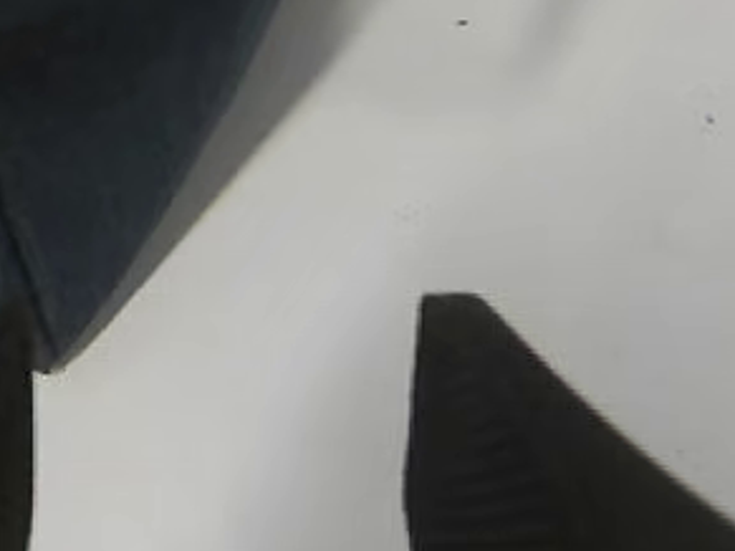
the surface at (44, 302) depth value (millimetres): 266
closer to viewer the surface at (29, 370) vs the surface at (625, 130): surface at (29, 370)
the surface at (718, 1) depth from viewpoint (millimetres): 348
depth at the surface at (713, 259) (millimetres): 311
measured depth of the surface at (233, 393) (millimetres): 289
estimated depth of the surface at (218, 203) (millimetres): 312
dist the surface at (29, 370) to the surface at (713, 259) (millimetres): 228
